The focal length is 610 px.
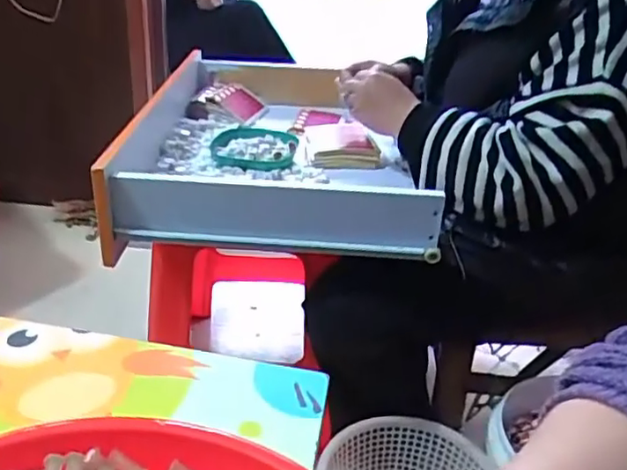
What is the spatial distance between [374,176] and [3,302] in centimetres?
130.2

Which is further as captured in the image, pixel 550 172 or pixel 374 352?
pixel 374 352

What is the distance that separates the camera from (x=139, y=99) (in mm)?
1901

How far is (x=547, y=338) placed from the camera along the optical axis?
0.93 m

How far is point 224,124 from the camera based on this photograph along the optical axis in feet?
3.61

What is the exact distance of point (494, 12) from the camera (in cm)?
73.6

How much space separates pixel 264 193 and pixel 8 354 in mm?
337

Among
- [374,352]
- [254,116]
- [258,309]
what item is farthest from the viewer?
[258,309]

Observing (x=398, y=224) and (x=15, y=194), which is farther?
(x=15, y=194)

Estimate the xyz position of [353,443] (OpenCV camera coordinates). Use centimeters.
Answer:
(5.4, 28.3, 82.9)

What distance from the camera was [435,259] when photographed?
2.344 ft

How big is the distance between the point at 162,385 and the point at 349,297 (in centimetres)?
37.0

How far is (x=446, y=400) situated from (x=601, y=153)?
1.633 feet

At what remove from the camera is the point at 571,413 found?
0.30 m

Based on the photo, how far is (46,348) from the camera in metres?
0.46

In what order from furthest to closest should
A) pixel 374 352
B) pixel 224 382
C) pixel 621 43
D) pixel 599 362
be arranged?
1. pixel 374 352
2. pixel 621 43
3. pixel 224 382
4. pixel 599 362

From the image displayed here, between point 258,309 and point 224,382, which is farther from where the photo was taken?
point 258,309

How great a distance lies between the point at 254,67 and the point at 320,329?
0.57 m

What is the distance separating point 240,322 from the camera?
1.33 meters

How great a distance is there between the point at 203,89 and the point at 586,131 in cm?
72.4

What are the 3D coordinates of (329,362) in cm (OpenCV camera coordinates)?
(2.2, 17.5, 83.8)

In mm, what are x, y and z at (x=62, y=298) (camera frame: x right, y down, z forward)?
(-561, 143, 1308)

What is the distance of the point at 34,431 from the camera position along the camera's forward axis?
1.091 feet
